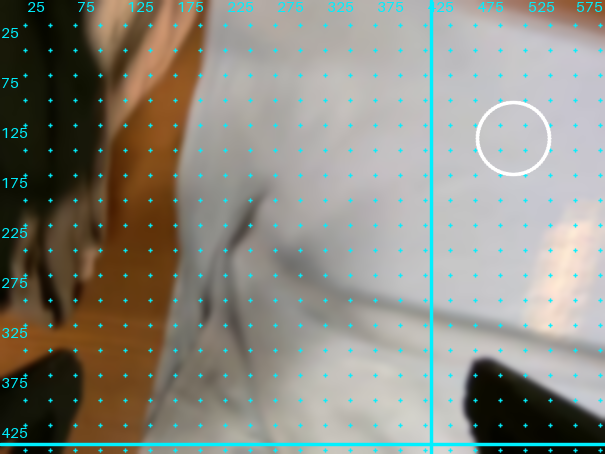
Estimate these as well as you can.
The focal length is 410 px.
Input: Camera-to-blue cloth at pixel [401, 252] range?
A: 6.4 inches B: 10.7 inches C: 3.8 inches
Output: B
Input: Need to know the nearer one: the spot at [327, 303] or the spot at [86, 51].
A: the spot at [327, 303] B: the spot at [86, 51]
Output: B
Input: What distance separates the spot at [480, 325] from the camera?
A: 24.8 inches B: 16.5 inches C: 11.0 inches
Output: C
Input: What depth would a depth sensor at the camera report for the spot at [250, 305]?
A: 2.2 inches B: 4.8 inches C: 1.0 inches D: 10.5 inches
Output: D
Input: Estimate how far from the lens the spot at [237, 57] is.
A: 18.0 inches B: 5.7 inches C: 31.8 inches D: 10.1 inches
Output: D
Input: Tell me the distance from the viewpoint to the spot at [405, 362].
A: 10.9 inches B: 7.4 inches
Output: A
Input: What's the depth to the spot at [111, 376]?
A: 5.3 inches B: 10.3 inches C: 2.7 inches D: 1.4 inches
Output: B
